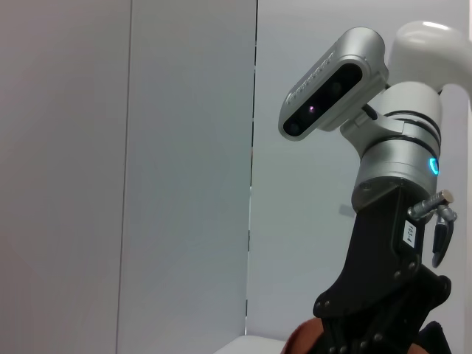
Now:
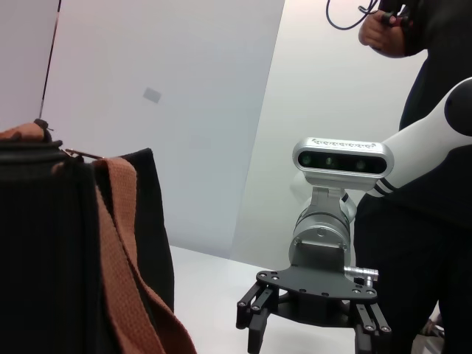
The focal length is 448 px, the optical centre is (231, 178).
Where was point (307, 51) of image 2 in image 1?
out of view
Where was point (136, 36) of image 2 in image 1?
[323, 159]
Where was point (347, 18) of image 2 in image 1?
out of view
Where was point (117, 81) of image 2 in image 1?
[311, 202]
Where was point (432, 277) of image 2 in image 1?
out of view
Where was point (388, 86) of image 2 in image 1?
out of view
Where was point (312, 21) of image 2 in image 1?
out of view
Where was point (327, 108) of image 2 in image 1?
out of view
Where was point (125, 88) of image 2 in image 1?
[319, 208]
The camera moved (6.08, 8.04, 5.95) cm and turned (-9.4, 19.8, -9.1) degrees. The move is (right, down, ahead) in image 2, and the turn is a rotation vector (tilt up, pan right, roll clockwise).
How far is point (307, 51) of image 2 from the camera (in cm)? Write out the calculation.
In image 1: out of view, so can't triangulate
Depth: about 175.0 cm
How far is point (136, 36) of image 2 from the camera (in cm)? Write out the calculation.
In image 1: (323, 159)
Lens distortion: small
Corrected for the turn = (323, 159) rotated by (9.4, -19.8, 9.1) degrees = (175, 87)
Parallax in y = 87 - 36 = 51 px
Pixels from centre = 87 - 178 = -91 px
Depth = (focal length * move down - pixels from centre * move ahead) / parallax = (448 * 8.04 - (-91) * 5.95) / 51 = (3601.92 - (-541.45)) / 51 = 4143.37 / 51 = 81.2 cm
